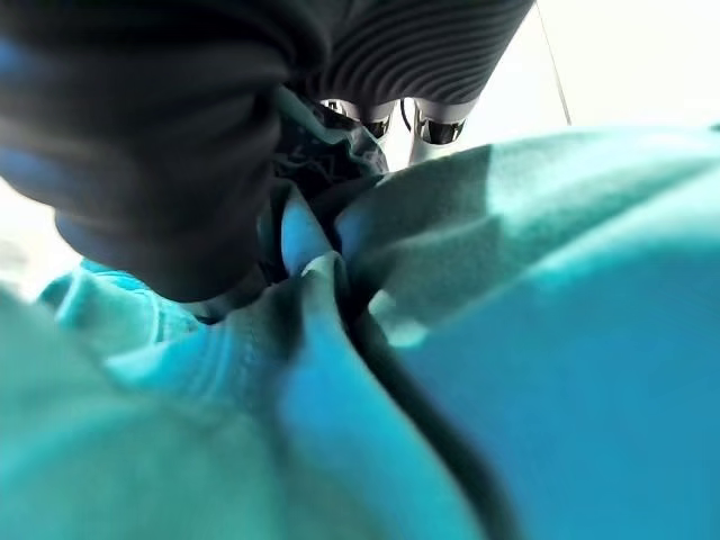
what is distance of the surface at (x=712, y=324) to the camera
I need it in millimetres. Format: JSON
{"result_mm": 49}
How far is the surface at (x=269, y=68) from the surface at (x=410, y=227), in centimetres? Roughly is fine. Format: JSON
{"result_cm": 5}
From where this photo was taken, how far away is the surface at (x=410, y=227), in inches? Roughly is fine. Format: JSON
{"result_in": 4}
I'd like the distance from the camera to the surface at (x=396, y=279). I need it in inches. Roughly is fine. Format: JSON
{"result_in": 3}
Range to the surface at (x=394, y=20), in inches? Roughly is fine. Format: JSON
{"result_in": 3}
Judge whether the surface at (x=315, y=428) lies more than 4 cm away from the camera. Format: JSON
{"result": true}
